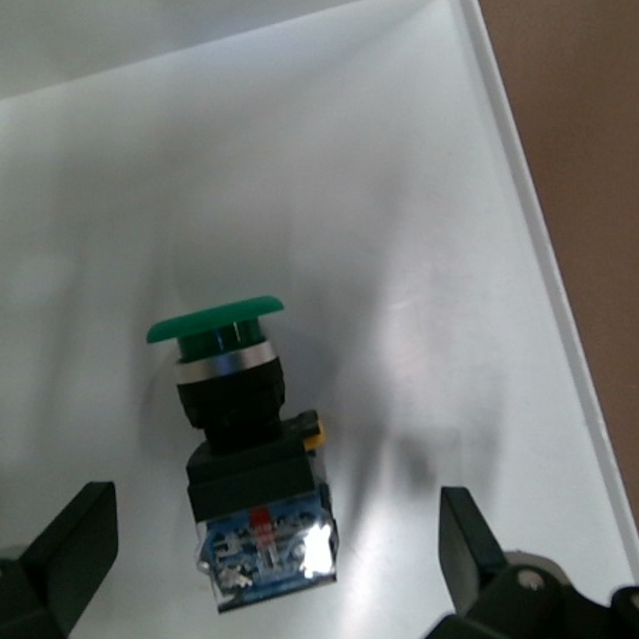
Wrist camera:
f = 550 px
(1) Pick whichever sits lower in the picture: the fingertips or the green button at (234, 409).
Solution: The fingertips.
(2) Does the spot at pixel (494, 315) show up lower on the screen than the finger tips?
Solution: No.
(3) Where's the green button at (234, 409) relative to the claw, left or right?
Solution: Left.
